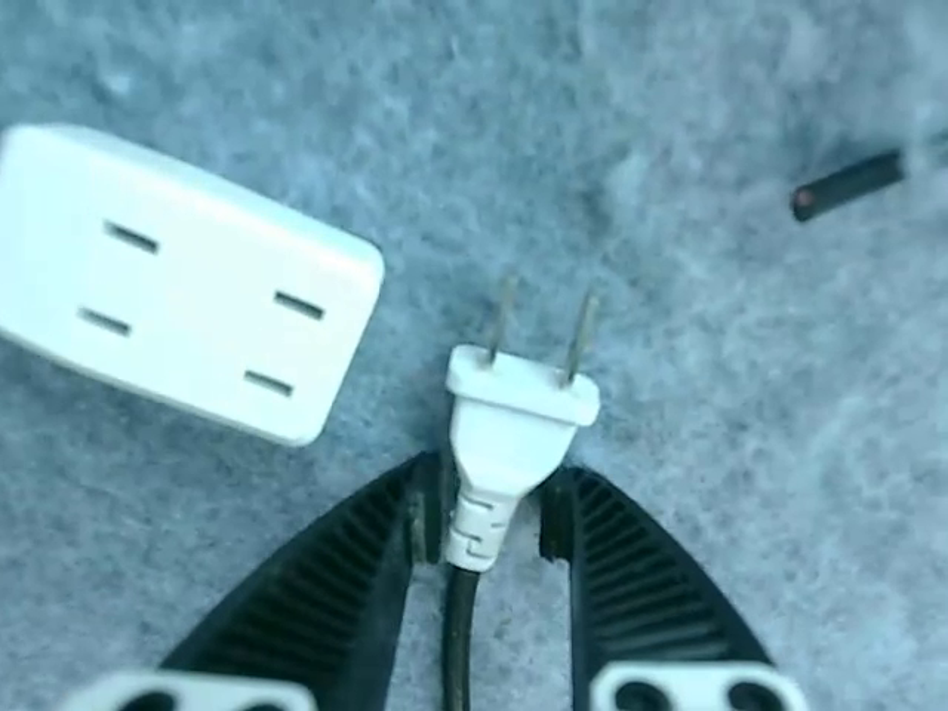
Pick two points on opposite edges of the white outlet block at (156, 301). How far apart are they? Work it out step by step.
Actual size ≈ 3.2 cm
Edge pixels: (123, 387), (207, 172)
Size in pixels = √((207 - 123)² + (387 - 172)²) = 231 px
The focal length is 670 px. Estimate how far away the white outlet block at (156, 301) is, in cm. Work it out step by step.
Distance = focal length × actual size / size in pixels = 670 × 3.2 / 231 = 9.3 cm
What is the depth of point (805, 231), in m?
0.103
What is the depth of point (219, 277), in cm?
8.8
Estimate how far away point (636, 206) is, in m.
0.102
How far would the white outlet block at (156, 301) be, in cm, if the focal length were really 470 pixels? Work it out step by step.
Distance = focal length × actual size / size in pixels = 470 × 3.2 / 231 = 6.5 cm
